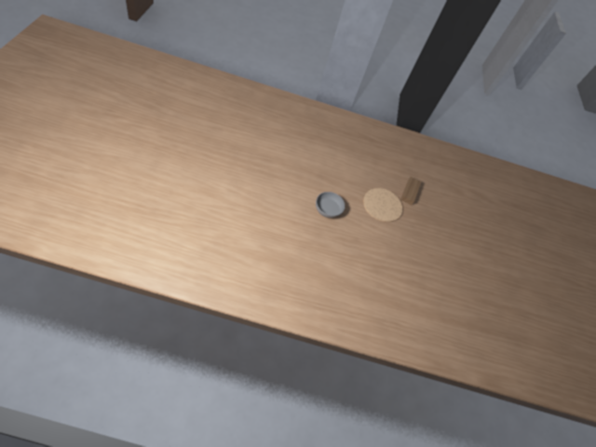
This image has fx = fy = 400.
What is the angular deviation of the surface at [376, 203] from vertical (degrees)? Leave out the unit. 90
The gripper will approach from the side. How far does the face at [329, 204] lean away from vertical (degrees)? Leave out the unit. 89
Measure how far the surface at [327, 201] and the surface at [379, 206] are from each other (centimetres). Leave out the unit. 12.0
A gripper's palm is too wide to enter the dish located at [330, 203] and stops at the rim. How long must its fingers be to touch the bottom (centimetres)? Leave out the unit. 1.7
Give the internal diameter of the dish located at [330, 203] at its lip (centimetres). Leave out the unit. 6.0
